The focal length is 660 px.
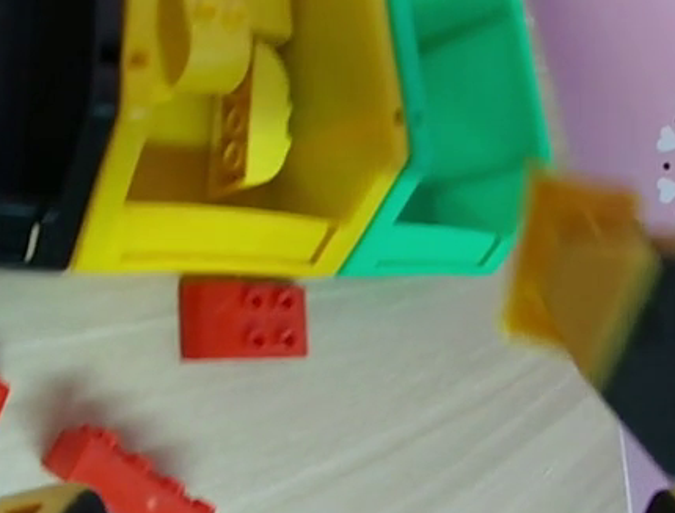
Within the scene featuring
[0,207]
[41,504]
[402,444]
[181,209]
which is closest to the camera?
[41,504]

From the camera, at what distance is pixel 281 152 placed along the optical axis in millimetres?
274

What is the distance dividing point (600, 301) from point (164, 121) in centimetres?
20.0

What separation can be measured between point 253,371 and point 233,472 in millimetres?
47

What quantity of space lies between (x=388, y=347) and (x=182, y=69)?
0.19m

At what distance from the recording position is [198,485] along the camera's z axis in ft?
0.86

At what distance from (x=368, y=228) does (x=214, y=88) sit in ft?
0.28

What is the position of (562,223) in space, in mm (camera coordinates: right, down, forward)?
(55, -8, 155)

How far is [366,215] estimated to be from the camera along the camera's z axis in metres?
0.27

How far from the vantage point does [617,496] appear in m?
0.51

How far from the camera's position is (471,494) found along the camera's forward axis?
377mm

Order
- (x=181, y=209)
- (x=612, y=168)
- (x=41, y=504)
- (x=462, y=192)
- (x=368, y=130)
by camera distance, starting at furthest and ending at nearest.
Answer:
1. (x=612, y=168)
2. (x=462, y=192)
3. (x=368, y=130)
4. (x=181, y=209)
5. (x=41, y=504)

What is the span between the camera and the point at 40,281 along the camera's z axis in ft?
0.76

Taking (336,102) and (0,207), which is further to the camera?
(336,102)

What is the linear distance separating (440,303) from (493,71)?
0.14 meters

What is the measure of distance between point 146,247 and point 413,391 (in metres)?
0.19

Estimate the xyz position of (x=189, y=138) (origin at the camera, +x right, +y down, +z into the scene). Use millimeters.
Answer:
(-65, -50, 279)

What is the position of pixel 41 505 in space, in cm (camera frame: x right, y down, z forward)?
(-4.3, 3.7, 8.4)

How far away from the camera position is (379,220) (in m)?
0.28

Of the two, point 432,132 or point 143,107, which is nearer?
point 143,107

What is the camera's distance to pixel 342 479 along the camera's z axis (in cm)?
31.3

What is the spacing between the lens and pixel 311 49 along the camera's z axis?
28.7 cm
